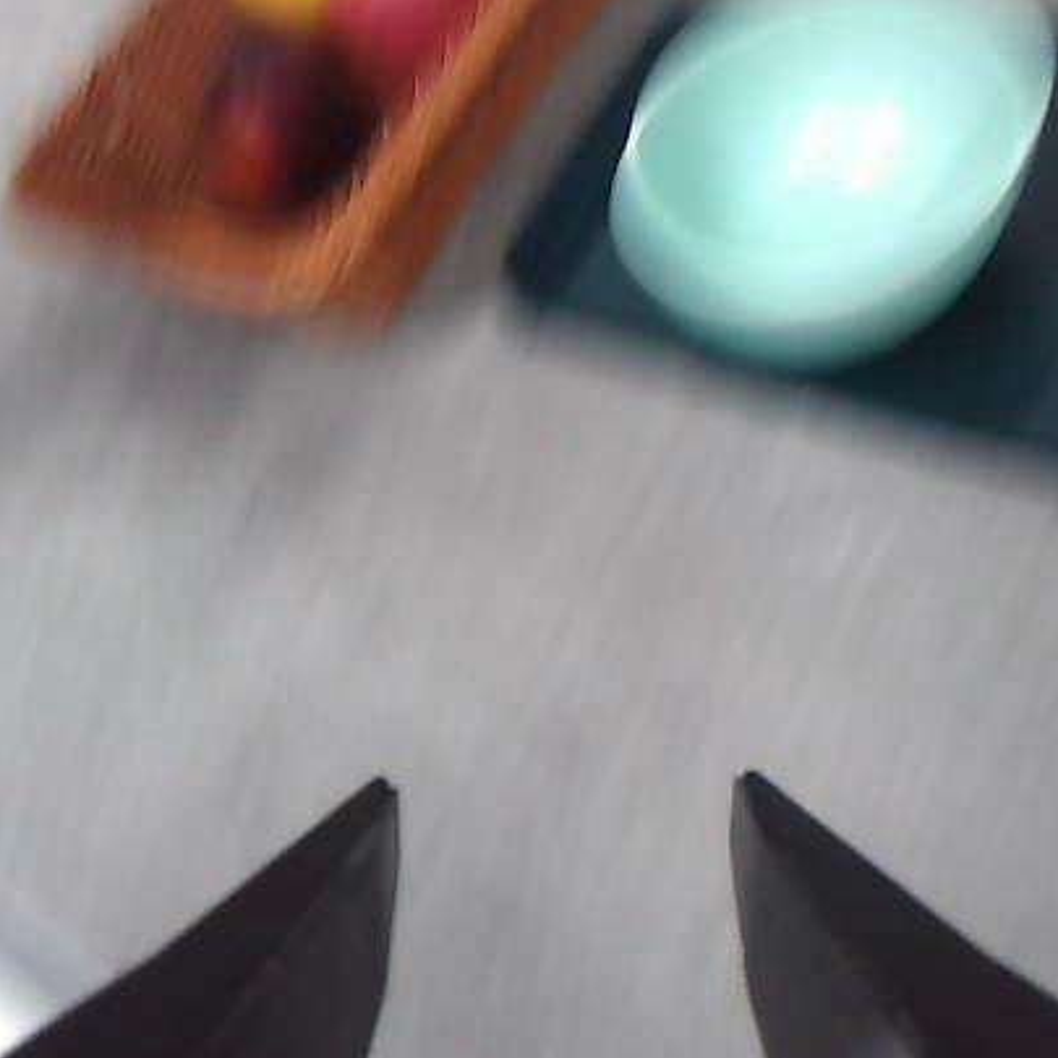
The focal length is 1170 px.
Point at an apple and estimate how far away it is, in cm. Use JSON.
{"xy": [291, 116], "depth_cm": 46.2}
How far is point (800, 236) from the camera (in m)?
0.398
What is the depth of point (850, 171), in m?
0.403
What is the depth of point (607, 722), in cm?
34.3
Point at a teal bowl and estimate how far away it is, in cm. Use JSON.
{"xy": [837, 129], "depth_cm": 39.9}
